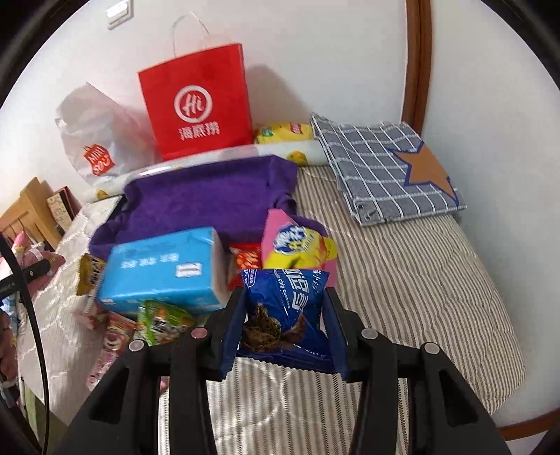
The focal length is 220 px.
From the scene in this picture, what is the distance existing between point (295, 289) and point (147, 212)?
1.222 ft

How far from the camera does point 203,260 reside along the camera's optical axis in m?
0.205

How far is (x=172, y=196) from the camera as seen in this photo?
0.382m

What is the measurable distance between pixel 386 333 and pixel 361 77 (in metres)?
0.599

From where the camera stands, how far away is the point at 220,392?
16.4 centimetres

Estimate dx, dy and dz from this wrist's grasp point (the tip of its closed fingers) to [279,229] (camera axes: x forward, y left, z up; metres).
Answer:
(0.102, 0.007, 0.046)

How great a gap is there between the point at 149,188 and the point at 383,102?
0.660m

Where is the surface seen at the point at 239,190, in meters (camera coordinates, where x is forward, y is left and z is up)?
(0.374, 0.082, 0.085)

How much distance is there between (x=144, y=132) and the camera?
416 millimetres

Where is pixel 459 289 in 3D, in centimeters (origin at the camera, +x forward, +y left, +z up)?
(22.1, -24.3, -7.2)

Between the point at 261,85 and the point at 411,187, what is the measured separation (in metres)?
0.431

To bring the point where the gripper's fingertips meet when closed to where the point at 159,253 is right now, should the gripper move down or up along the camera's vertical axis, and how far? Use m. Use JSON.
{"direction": "up", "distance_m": 0.020}

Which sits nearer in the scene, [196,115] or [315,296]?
[315,296]

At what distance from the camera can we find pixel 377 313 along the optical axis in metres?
0.217

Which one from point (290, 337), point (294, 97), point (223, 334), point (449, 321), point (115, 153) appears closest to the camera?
point (223, 334)

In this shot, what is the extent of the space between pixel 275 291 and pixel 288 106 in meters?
0.545

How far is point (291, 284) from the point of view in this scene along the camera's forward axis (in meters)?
0.111

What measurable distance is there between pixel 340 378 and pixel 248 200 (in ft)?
0.956

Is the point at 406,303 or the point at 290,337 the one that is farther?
the point at 406,303

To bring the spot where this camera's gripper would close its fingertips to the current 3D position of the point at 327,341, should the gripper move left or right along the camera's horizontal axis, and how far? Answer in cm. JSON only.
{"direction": "right", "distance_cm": 2.1}

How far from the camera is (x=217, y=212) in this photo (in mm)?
336

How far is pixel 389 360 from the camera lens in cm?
5.8

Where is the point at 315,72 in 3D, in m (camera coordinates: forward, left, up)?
(0.431, -0.079, 0.428)

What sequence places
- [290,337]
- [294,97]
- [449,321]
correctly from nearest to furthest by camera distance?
[290,337] < [449,321] < [294,97]

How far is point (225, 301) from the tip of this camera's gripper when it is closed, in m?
0.117

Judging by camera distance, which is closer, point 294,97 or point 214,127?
point 214,127

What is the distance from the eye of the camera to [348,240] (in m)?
0.293
